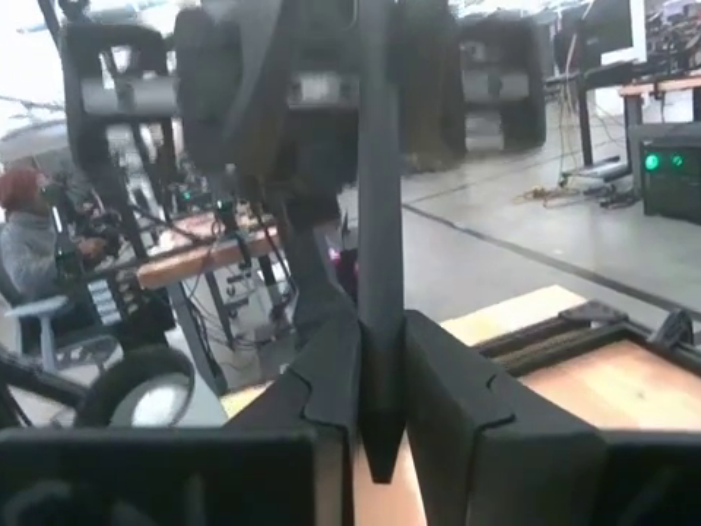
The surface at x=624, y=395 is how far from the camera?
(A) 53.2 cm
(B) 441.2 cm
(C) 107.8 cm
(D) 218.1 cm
A
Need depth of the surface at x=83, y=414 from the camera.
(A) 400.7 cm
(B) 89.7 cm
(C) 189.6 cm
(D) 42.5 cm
D
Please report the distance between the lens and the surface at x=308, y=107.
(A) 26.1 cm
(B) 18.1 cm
B
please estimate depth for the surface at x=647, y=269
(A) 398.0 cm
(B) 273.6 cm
B
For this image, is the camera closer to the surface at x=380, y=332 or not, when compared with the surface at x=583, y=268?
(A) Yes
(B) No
A
